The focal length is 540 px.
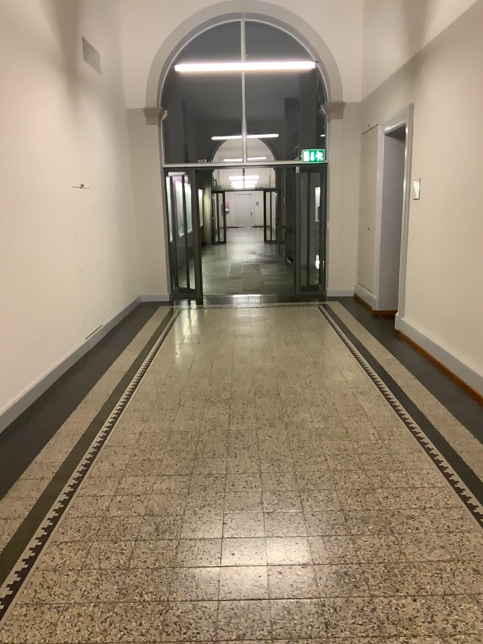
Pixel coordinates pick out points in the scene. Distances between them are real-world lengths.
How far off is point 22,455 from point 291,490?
5.58ft

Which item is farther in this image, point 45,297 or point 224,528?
point 45,297

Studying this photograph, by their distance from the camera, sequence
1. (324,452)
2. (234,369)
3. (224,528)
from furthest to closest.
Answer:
(234,369) > (324,452) > (224,528)

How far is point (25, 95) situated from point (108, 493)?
3182mm

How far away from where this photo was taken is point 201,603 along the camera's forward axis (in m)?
2.07

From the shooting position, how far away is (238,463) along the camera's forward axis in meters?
3.20

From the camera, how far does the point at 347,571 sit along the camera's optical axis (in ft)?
7.33

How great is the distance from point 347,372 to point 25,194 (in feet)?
10.2

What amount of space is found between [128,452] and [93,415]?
736 millimetres

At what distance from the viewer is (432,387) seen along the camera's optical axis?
4395 millimetres

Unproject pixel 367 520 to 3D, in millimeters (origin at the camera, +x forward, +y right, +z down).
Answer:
(2582, 611, 992)

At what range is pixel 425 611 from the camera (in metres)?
2.02

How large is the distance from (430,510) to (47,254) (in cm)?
367

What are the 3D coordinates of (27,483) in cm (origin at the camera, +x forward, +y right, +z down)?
(300, -119, 94)

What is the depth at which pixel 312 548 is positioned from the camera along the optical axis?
2.38 meters

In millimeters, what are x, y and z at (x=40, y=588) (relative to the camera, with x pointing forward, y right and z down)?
(2172, -812, 1110)

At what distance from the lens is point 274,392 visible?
4391 mm

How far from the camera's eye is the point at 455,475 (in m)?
2.97

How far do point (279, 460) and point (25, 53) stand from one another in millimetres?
3698

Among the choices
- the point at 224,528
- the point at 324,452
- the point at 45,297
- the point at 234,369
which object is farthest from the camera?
the point at 234,369

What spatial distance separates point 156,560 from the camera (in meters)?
2.33

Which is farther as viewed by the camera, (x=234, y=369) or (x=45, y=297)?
(x=234, y=369)

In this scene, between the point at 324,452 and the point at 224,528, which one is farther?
the point at 324,452
